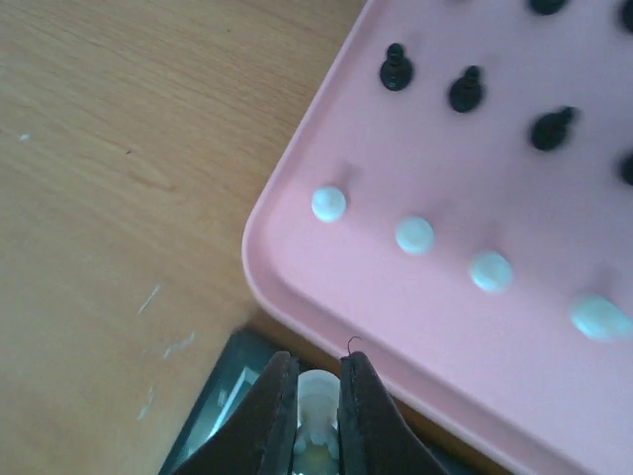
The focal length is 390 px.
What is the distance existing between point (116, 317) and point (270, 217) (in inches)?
4.08

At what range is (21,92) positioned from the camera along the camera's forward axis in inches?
9.17

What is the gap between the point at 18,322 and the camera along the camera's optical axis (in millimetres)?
223

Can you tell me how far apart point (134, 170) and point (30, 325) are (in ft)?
0.358

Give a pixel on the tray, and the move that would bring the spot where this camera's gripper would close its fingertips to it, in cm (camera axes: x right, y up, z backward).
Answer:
(288, 287), offset (-1.5, 1.0, -8.8)

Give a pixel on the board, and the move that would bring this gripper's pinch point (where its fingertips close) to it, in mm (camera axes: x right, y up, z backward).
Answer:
(213, 417), offset (-48, -48, -80)

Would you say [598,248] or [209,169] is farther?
[209,169]

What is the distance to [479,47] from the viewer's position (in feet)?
0.562

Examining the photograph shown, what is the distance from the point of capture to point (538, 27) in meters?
0.166

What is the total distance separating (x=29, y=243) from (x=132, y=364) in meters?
0.097

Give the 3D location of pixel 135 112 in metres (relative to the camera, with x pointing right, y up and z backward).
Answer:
(-0.101, 0.069, -0.214)

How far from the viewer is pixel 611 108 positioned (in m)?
0.158

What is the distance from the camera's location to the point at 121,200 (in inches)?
8.36

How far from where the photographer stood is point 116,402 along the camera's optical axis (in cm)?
20.5

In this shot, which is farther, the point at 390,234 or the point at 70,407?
the point at 70,407

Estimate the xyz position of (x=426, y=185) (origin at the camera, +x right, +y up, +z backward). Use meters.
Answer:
(0.049, 0.023, -0.173)

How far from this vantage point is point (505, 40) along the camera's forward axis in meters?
0.169

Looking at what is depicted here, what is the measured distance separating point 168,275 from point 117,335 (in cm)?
4.5
